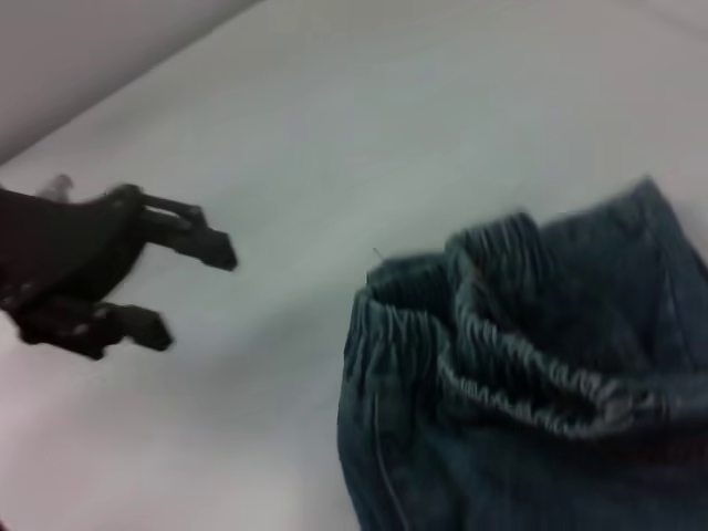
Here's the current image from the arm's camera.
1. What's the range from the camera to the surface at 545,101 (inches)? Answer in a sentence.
The camera sees the surface at 545,101 at a depth of 18.9 inches.
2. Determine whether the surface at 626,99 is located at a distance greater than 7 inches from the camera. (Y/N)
Y
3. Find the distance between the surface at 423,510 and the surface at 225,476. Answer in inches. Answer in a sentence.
Taking depth into account, the surface at 423,510 and the surface at 225,476 are 4.8 inches apart.
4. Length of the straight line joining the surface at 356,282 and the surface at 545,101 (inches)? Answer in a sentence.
From the surface at 356,282 to the surface at 545,101 it is 7.5 inches.
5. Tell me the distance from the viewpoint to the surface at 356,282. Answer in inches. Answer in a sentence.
In this image, the depth of the surface at 356,282 is roughly 17.4 inches.
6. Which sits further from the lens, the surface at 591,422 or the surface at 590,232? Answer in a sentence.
Comparing the surface at 590,232 with the surface at 591,422, the object at greater depth is the surface at 590,232.
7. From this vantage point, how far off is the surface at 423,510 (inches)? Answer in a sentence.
The picture puts the surface at 423,510 at a depth of 13.5 inches.
